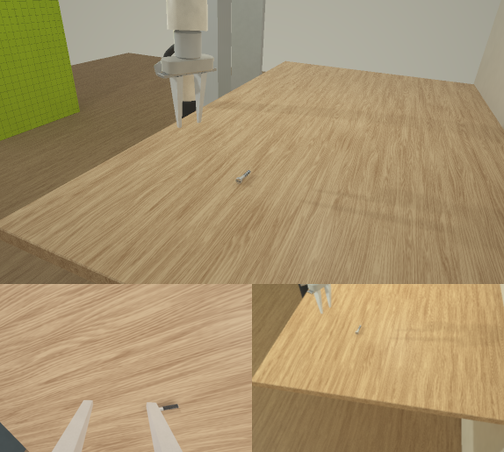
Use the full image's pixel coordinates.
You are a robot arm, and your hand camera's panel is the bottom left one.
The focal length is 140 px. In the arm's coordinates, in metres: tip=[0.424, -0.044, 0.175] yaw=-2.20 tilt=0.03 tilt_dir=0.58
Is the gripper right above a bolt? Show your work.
Bolt: pixel (169, 407)
Going straight down, the gripper lands at: (122, 355)
Offset right in the image: about 0.082 m
Offset up in the image: about -0.086 m
Image right, in the arm's axes = (cos(yaw), sin(yaw)) = (cos(-2.20), sin(-2.20)) = (-0.589, -0.808)
Image up, in the arm's axes = (-sin(yaw), cos(yaw)) = (0.808, -0.589)
Move = offset right * image right + offset up * image up = 0.082 * (-0.589, -0.808) + (-0.086) * (0.808, -0.589) = (-0.118, -0.016) m
New position = tip + move = (0.424, -0.044) + (-0.118, -0.016) = (0.306, -0.060) m
Length of the move = sqrt((-0.118)^2 + (-0.016)^2) = 0.119 m
Lined up (within 0.02 m)? 0.119 >= 0.02, so no
